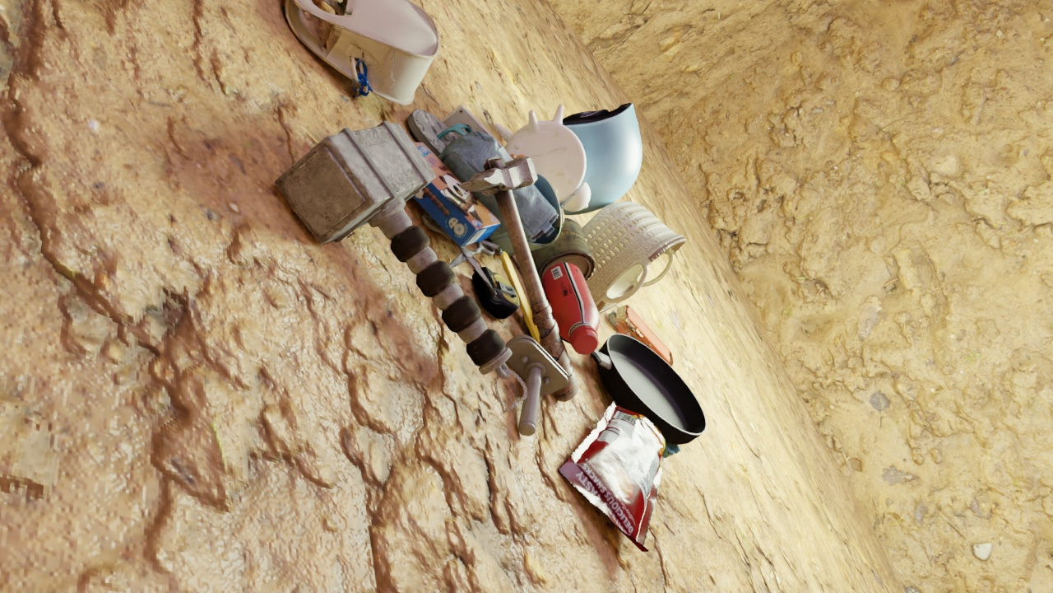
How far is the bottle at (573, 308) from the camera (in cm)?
104.7
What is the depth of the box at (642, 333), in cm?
139.1
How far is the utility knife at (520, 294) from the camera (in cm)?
100.4
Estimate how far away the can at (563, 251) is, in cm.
115.5
